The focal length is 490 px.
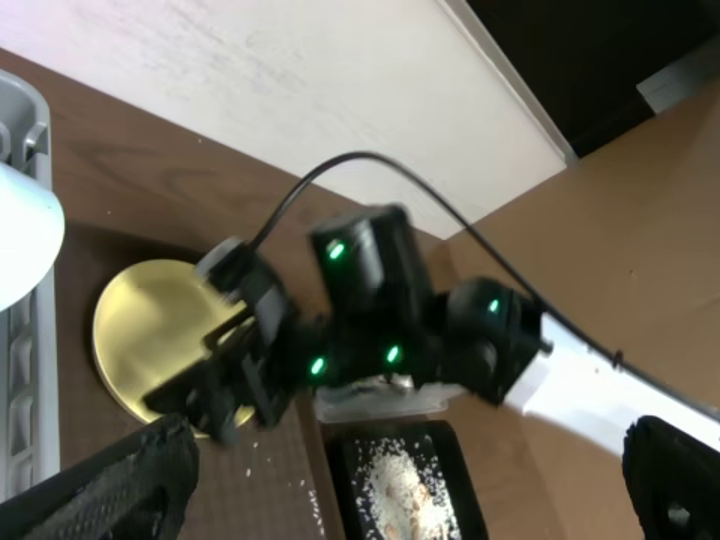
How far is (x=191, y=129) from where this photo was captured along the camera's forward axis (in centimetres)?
69.1

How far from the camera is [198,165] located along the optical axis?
0.666m

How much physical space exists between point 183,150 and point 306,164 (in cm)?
22.0

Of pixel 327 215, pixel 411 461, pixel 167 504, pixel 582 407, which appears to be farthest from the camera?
pixel 327 215

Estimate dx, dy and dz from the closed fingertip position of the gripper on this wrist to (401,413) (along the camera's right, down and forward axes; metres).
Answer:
(0.054, 0.180, 0.629)

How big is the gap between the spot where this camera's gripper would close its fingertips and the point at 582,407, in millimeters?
261

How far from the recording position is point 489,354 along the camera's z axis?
0.299 metres

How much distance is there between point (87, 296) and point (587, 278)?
0.936m

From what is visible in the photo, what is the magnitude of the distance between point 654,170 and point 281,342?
96.4 cm

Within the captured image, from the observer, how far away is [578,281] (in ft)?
3.413

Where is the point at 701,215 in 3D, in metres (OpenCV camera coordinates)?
(0.688, -0.111, 0.917)

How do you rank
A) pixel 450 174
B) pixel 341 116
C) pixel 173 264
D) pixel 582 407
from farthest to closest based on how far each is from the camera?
pixel 450 174 → pixel 341 116 → pixel 173 264 → pixel 582 407

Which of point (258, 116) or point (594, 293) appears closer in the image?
point (258, 116)

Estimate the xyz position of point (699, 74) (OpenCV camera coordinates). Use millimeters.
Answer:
(756, -437, 1012)

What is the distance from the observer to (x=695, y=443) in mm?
73

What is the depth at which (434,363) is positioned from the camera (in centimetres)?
31.2

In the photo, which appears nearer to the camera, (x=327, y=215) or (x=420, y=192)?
(x=327, y=215)

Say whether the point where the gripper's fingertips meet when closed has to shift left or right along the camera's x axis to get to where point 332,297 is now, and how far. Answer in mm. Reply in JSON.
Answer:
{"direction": "left", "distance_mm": 26}

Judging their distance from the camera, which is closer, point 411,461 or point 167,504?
point 167,504

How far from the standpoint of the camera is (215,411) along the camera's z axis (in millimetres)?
344

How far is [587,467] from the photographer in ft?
3.152

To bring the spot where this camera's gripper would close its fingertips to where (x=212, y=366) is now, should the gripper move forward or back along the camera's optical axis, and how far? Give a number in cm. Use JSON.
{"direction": "forward", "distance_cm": 25.0}

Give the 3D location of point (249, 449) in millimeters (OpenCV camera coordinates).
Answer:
(-111, 182, 506)

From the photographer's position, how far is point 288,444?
21.39 inches

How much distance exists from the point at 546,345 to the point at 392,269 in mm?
113

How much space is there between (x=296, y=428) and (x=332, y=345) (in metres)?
0.250

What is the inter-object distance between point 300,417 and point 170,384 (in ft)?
0.807
